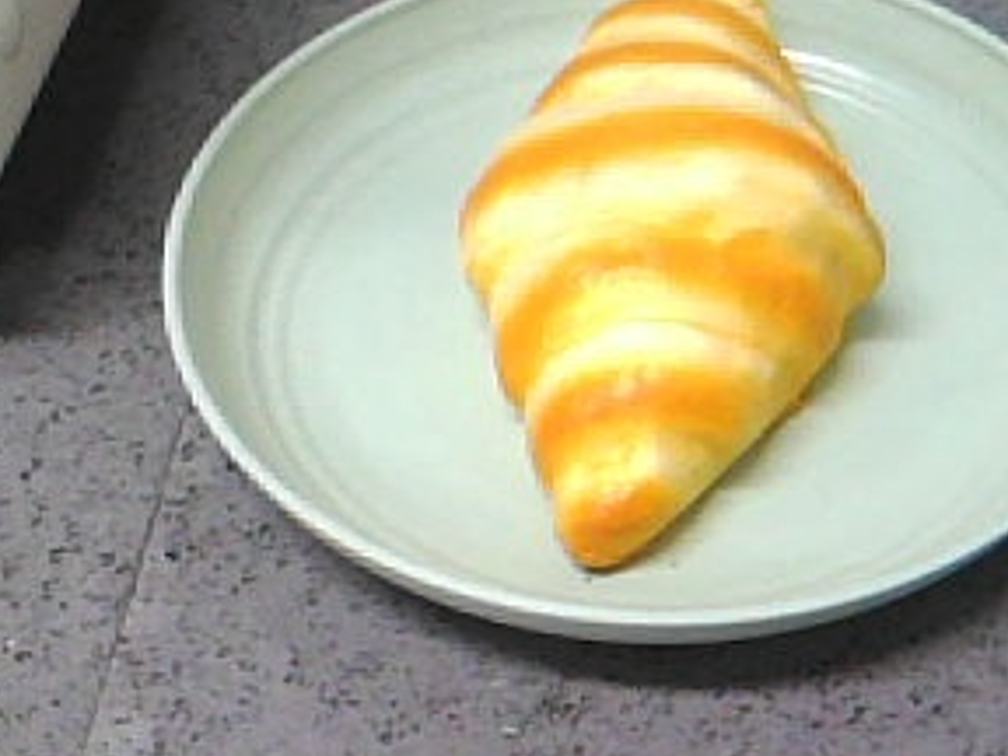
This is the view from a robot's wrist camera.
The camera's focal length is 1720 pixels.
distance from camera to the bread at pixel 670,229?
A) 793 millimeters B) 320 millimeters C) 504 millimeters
B
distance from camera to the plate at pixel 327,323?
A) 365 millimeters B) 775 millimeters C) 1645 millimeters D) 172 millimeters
A
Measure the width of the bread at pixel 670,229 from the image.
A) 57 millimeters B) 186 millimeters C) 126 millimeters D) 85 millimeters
D
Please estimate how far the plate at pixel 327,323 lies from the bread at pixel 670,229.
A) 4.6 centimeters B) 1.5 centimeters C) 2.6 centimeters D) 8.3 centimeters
D
